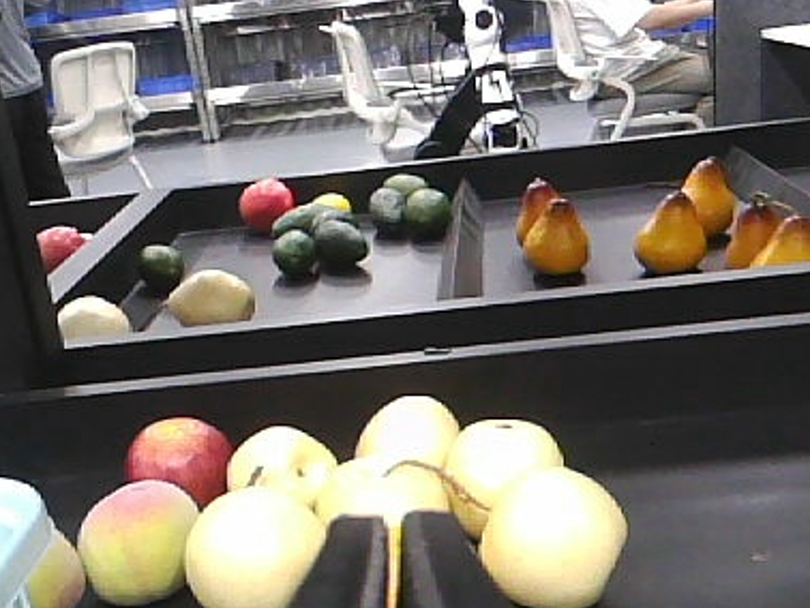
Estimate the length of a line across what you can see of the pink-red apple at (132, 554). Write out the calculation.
Physical span ≈ 7.9 cm
Edges: (123, 603), (147, 479)
Span in the image = sqrt((147 - 123)^2 + (603 - 479)^2) = 126 px
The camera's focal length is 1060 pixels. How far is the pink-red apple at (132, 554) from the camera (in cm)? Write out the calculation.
Depth = focal length * physical span / span in the image = 1060 * 7.9 / 126 = 66.5 cm
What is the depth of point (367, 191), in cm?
159.9
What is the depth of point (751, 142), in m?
1.564
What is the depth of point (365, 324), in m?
0.931
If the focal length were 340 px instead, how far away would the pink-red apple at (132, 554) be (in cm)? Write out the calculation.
Depth = focal length * physical span / span in the image = 340 * 7.9 / 126 = 21.3 cm
